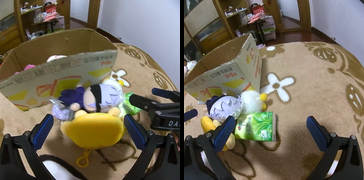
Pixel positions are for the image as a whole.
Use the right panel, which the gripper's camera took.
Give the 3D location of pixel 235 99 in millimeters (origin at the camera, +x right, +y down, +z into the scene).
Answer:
(-70, 17, 143)

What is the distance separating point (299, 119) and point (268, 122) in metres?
0.062

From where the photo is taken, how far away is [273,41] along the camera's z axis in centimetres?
133.8

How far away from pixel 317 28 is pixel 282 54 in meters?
1.775

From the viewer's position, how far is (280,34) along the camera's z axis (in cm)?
150.5

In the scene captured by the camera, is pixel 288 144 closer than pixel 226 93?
Yes

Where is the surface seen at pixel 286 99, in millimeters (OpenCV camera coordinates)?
(26, 20, 182)

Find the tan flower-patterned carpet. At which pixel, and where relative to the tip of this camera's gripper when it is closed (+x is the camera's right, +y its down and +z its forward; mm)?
(313,86), offset (93, -49, 54)

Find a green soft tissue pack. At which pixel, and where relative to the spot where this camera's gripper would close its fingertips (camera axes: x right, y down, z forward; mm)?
[257,126], offset (-23, 21, 2)

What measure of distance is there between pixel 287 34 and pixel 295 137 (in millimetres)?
1828

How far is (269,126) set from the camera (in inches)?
5.03

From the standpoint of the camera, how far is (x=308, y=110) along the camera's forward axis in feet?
0.514

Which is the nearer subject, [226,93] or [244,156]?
[244,156]

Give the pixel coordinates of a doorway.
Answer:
[293,14]

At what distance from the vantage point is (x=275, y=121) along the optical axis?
0.151 meters

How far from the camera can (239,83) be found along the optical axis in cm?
15.8

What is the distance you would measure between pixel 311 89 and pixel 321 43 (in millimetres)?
249

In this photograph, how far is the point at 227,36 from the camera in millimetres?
994

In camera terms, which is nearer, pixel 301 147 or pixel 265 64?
pixel 301 147

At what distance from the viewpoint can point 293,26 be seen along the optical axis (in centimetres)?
146.3
